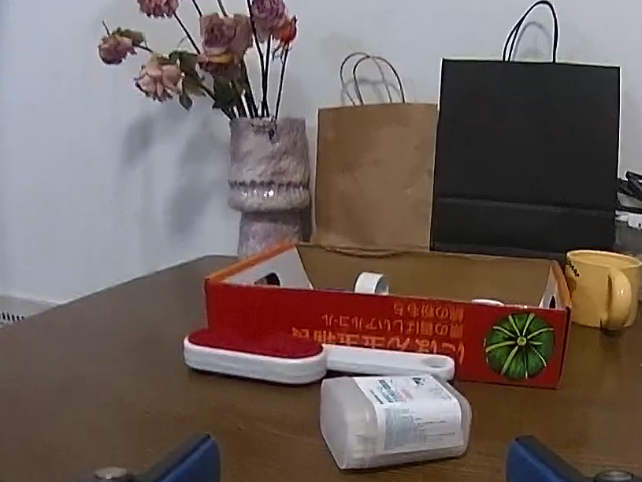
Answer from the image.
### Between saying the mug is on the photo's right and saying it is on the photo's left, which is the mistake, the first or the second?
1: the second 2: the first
1

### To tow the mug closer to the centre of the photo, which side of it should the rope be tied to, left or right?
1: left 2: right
1

